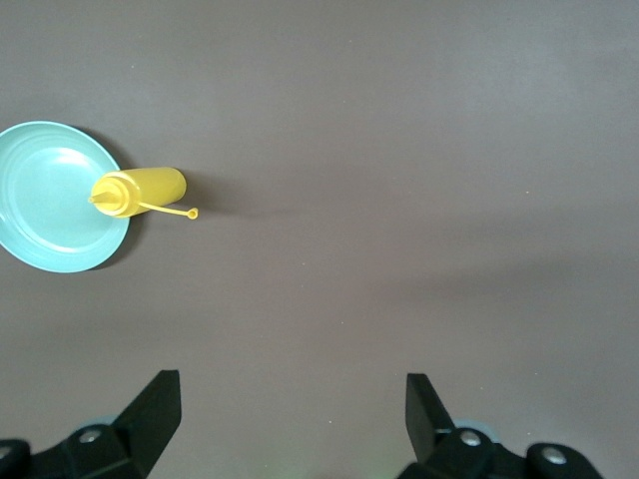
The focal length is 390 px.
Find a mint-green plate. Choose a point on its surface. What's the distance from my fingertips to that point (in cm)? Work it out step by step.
Where the fingertips would meet: pixel (296, 382), depth ~ 16.4 cm
Mint-green plate: pixel (45, 200), depth ~ 52.0 cm
Ahead = object depth - fingertip depth = 52.0 - 16.4 = 35.6 cm
Right of the fingertips ~ -36.6 cm
Down from the fingertips ~ -11.6 cm
Straight-line distance = sqrt(ahead**2 + right**2 + down**2) = sqrt(35.6**2 + (-36.6)**2 + (-11.6)**2) = 52.4 cm
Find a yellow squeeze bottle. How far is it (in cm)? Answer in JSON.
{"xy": [139, 189], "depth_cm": 39.0}
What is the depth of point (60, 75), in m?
0.490
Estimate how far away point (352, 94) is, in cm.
49.5
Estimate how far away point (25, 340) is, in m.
0.575
